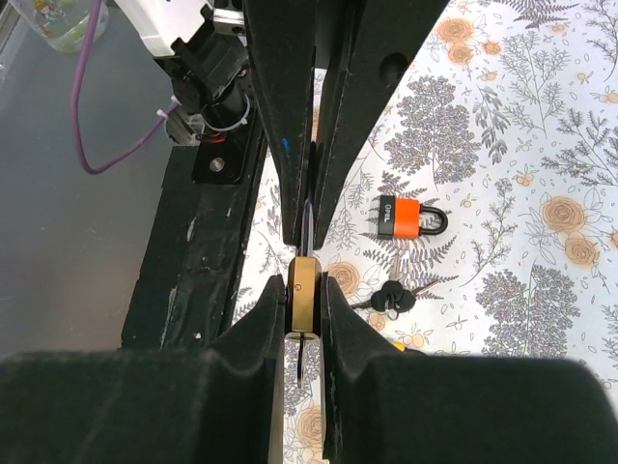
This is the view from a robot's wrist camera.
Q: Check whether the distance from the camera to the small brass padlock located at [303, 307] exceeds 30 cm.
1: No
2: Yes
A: 1
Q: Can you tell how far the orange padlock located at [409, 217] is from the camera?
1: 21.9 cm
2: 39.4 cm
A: 2
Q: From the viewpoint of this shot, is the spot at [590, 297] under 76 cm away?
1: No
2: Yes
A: 2
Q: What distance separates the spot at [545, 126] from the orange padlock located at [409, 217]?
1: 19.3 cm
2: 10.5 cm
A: 1
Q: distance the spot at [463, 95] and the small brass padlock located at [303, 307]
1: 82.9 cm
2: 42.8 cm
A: 2
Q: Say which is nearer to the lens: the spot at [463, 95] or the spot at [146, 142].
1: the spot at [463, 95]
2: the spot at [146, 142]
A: 1
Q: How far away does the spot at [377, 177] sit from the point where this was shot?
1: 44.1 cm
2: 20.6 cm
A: 1
